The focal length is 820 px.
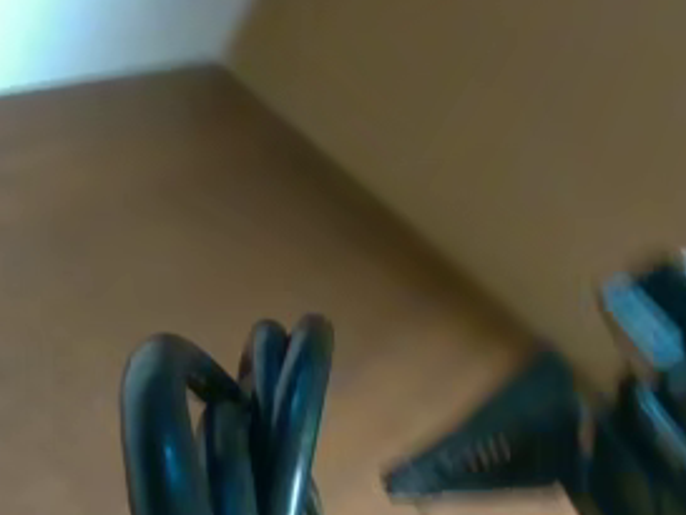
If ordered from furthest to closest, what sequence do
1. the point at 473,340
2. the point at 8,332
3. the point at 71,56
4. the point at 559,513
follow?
1. the point at 473,340
2. the point at 71,56
3. the point at 559,513
4. the point at 8,332

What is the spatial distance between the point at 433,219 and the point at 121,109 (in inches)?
14.93

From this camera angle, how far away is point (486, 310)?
93.7cm

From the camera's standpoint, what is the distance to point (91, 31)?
80.3 cm

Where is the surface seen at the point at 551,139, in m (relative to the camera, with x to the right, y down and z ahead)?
(0.217, -0.123, 0.905)

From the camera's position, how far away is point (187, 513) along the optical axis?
7.0cm

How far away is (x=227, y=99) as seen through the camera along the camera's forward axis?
0.988 m

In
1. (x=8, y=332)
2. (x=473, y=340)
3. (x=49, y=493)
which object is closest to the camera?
(x=49, y=493)

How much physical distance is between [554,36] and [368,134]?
0.761 feet

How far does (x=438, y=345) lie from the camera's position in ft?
2.726

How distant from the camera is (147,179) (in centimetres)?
78.0

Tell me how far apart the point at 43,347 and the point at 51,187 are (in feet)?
0.619

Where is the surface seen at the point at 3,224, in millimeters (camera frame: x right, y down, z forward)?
(-271, -27, 630)

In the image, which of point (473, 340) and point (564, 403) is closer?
point (564, 403)

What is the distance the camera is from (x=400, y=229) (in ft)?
3.190

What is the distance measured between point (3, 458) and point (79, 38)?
18.42 inches

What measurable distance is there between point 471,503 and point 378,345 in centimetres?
17.2

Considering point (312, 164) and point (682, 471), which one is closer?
point (682, 471)

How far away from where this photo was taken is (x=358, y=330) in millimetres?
778

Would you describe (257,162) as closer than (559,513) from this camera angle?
No

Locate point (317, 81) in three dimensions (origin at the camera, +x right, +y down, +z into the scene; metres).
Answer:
(-0.034, -0.211, 1.009)

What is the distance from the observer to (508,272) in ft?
3.150

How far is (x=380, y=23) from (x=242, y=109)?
187 mm
